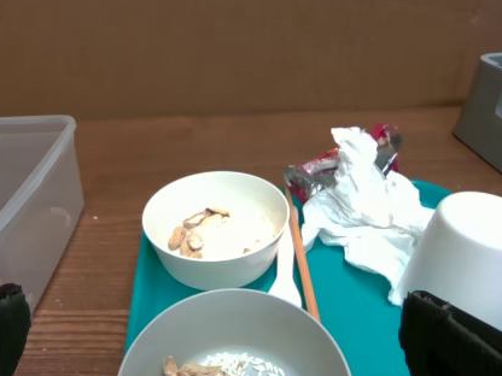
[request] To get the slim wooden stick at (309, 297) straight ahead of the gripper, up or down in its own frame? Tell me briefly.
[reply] It's down.
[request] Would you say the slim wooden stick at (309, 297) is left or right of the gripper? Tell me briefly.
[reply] Looks like right.
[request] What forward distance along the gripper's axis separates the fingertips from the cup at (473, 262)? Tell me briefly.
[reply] 11.2 cm forward.
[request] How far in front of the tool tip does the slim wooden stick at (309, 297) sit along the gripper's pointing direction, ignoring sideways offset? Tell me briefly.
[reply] About 14.7 cm along the axis.
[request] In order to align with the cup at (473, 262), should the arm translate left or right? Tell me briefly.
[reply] Right, that's it.
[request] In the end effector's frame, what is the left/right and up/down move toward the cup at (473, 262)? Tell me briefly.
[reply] The gripper should go 15.4 cm right and 8.0 cm down.
